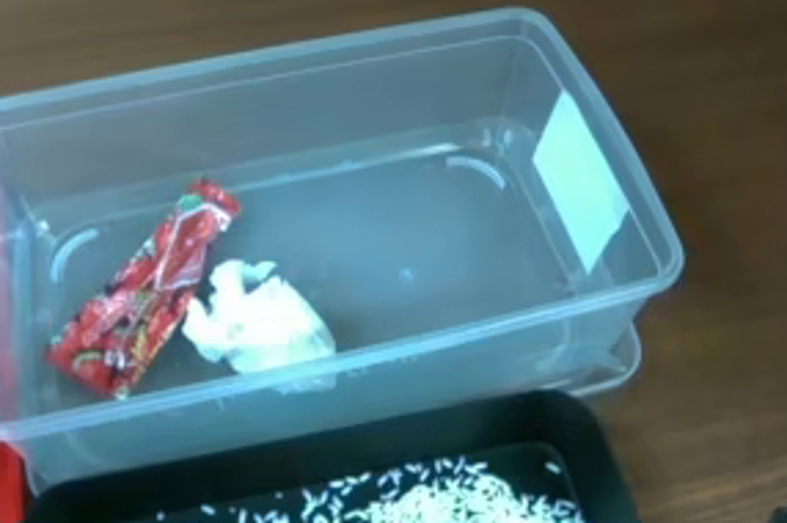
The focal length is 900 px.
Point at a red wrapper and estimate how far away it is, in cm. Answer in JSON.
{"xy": [122, 328], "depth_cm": 46.3}
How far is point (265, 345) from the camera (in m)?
0.443
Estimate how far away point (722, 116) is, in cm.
57.9
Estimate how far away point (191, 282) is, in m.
0.477
